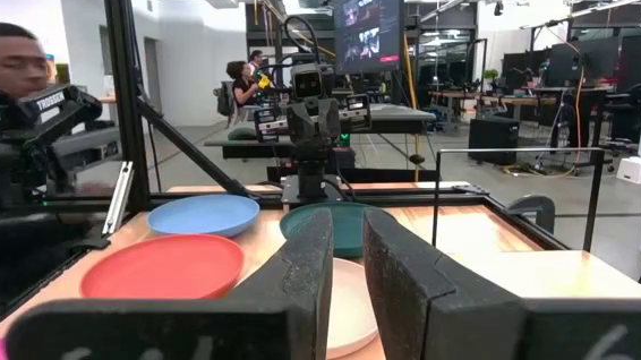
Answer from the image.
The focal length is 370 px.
- Give the two-axis move, ignoring depth, that centers the gripper on the pink plate @ (x=352, y=322).
- 30 mm right, 260 mm down.
- How far ahead of your fingertips is the pink plate @ (x=352, y=322), counting only the way the gripper faces?
- About 225 mm.
